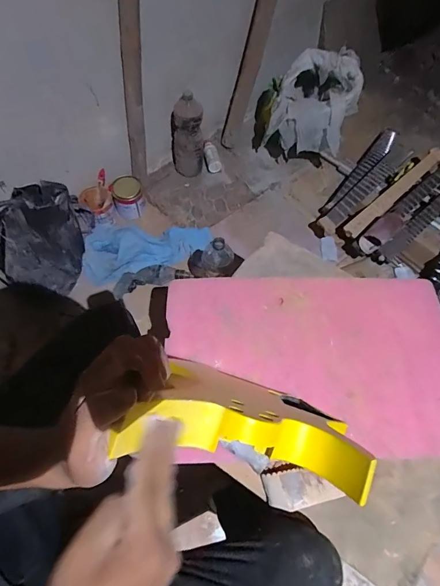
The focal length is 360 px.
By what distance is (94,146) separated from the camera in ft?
3.616

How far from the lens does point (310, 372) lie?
0.654 m

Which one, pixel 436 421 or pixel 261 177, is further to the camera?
pixel 261 177

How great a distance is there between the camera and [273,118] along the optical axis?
3.920ft

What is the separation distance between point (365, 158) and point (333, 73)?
34.2 centimetres

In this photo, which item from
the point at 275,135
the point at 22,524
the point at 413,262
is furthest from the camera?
the point at 275,135

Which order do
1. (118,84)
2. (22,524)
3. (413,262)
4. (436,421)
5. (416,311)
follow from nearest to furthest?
(22,524) < (436,421) < (416,311) < (118,84) < (413,262)

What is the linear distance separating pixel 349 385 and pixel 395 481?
160 mm

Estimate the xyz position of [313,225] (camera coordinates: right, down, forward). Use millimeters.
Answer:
(332, -238, 1270)

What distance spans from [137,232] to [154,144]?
35.5 centimetres

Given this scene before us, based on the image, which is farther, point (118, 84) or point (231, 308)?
point (118, 84)

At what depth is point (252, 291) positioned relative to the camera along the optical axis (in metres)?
0.702

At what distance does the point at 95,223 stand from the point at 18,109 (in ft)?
1.278

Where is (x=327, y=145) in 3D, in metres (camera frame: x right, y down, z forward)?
(0.380, -0.520, 1.263)

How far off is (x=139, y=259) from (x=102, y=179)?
0.992 feet

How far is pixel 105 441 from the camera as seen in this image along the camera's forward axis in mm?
253

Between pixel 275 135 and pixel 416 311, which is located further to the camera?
pixel 275 135

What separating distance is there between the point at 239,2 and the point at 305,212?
674 mm

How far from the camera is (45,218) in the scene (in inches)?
36.59

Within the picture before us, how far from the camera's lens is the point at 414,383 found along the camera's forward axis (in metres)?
0.649

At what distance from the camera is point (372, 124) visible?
1531 mm

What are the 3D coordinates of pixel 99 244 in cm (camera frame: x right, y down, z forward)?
(-37.6, -15.0, 111.7)

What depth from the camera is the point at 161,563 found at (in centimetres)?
24.3
